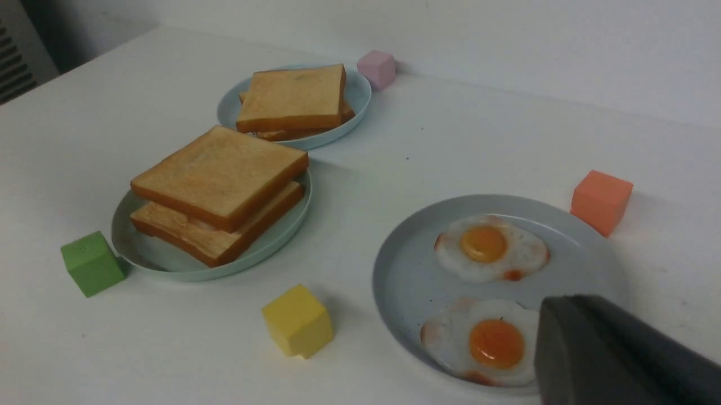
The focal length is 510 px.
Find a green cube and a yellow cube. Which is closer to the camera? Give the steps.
Green cube: at (91, 263), depth ≈ 42.2 cm
Yellow cube: at (296, 316), depth ≈ 35.6 cm
Comparison: 35.6 < 42.2
Closer: yellow cube
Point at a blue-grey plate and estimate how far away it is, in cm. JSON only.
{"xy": [356, 94], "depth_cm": 62.9}
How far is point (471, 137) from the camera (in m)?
0.553
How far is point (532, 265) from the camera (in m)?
0.402
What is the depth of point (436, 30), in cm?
61.7
